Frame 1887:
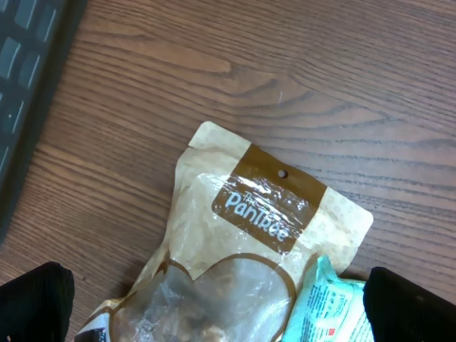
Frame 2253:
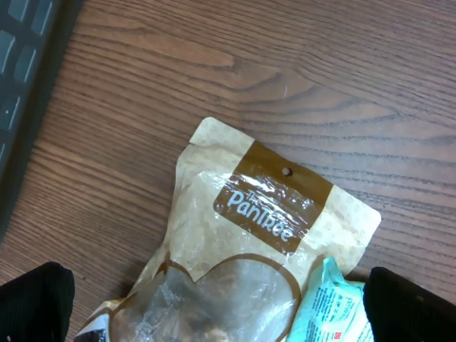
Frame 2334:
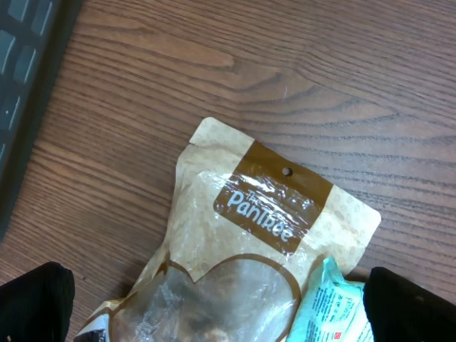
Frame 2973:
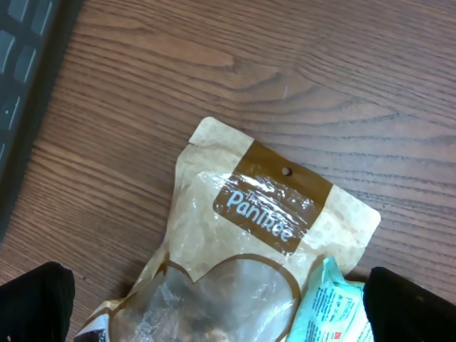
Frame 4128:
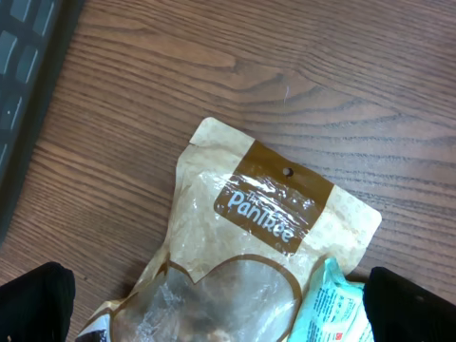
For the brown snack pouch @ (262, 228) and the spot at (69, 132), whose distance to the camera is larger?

spot at (69, 132)

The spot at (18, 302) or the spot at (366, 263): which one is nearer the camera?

spot at (18, 302)

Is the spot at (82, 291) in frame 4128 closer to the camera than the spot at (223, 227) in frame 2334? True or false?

False

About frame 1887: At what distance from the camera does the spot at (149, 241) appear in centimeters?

25.9

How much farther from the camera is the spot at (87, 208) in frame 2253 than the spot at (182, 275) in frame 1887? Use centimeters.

4.3

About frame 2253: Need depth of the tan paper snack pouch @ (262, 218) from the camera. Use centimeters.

22.5

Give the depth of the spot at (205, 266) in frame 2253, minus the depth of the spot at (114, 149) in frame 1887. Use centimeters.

-4.8

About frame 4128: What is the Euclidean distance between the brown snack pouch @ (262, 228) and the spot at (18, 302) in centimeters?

17.0

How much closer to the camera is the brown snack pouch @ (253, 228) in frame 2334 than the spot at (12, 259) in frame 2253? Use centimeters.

4.0

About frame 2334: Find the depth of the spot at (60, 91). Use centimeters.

26.3

